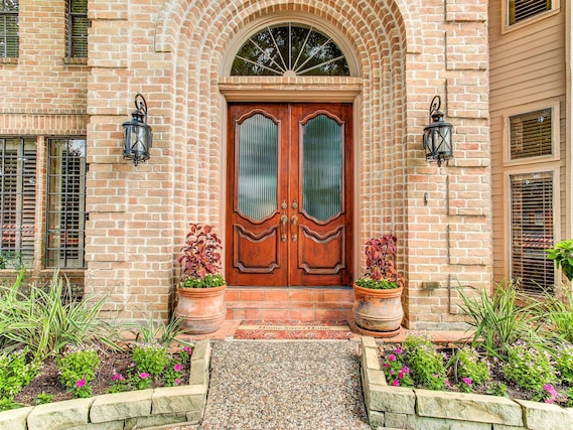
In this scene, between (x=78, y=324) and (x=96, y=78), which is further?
(x=96, y=78)

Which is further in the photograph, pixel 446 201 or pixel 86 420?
pixel 446 201

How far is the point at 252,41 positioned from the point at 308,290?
3117 mm

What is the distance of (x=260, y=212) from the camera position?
12.8 ft

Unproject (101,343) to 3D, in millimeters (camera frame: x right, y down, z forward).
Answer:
(-1506, 1050, 2579)

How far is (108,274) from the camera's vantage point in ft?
10.8

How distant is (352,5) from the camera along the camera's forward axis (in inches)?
141

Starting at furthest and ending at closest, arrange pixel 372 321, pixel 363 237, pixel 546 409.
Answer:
pixel 363 237, pixel 372 321, pixel 546 409

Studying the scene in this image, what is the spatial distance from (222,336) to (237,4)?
143 inches

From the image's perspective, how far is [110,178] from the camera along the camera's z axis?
333 centimetres

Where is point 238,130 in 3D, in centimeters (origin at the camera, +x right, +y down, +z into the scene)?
(-61, -106, 395)

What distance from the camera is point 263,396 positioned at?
2251mm

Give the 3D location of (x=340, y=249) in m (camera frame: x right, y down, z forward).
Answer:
(0.68, 0.43, 3.87)

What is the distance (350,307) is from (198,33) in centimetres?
357

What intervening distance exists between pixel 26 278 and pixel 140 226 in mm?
2268

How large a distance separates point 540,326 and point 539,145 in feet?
8.32

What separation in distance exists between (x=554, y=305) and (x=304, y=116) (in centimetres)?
336

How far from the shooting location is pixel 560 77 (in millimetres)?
3783

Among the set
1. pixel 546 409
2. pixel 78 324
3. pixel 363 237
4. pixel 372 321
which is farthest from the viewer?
pixel 363 237

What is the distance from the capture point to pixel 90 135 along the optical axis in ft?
11.0

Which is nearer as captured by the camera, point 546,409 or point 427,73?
point 546,409

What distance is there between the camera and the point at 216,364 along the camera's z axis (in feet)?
8.42

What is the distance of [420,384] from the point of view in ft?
7.21
